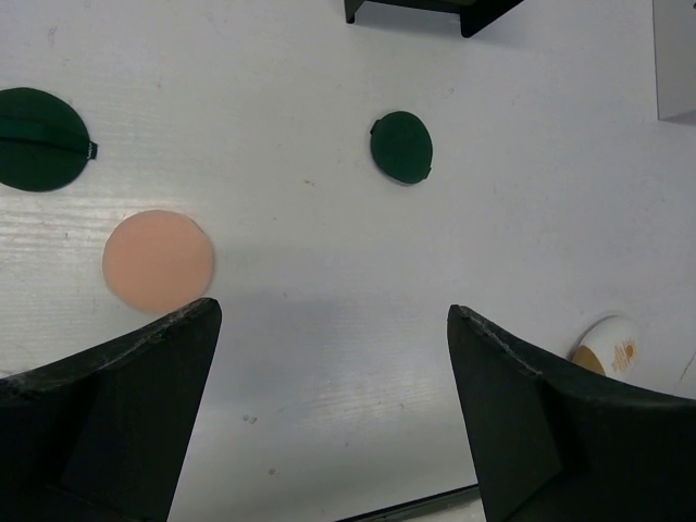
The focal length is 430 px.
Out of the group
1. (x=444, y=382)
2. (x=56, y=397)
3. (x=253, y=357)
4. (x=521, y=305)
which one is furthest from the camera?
(x=521, y=305)

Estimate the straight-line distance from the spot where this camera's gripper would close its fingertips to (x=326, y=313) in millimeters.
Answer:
147

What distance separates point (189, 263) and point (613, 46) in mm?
433

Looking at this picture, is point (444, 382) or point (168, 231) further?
point (444, 382)

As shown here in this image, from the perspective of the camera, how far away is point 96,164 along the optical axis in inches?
9.36

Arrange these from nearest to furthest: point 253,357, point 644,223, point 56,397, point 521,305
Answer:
point 56,397 → point 253,357 → point 521,305 → point 644,223

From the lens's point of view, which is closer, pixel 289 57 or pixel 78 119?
pixel 78 119

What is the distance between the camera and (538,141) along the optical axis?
14.53 inches

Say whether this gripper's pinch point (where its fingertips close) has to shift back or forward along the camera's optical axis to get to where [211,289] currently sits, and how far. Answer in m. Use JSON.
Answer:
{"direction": "forward", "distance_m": 0.115}

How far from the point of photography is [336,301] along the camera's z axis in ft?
0.978

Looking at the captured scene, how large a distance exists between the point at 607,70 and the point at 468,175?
0.653 ft

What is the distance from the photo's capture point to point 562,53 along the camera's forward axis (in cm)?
37.8

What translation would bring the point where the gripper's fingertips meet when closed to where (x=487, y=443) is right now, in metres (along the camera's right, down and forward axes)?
(0.041, 0.028, -0.043)

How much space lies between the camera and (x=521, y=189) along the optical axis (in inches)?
14.26

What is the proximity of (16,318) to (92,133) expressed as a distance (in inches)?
4.26

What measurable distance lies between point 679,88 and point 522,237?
23.4cm

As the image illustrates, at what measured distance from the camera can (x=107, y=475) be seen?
0.084 metres

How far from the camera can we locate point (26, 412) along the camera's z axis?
0.207 ft

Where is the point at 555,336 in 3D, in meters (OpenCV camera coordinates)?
(0.187, 0.065, 0.383)

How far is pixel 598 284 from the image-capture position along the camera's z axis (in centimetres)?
40.4

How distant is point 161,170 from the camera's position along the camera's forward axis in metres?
0.251

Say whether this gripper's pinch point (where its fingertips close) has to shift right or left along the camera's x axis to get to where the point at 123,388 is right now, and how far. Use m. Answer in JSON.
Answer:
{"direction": "left", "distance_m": 0.041}

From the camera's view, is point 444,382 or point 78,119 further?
point 444,382

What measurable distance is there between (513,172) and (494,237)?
0.059 meters

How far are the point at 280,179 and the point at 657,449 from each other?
10.06 inches

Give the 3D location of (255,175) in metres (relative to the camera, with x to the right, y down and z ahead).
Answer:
(-0.059, -0.057, 0.273)

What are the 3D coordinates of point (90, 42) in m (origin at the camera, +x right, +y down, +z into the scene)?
(-0.143, -0.123, 0.235)
